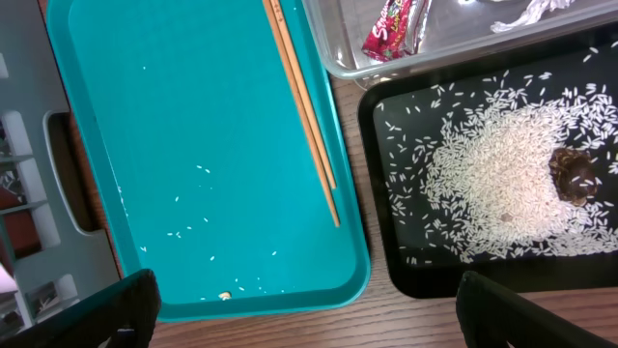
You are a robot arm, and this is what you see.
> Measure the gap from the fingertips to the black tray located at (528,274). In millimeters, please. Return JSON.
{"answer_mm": 264}
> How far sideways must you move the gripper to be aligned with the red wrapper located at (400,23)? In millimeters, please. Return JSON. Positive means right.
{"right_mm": 77}
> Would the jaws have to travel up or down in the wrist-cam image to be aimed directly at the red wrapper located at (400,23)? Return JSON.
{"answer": "up"}
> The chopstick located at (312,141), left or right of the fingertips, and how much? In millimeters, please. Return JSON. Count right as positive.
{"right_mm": 5}
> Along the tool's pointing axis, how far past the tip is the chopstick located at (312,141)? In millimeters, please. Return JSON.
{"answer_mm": 218}
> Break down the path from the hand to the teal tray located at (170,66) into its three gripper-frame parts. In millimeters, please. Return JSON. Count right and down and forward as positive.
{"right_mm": -150, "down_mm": -36, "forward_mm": 283}
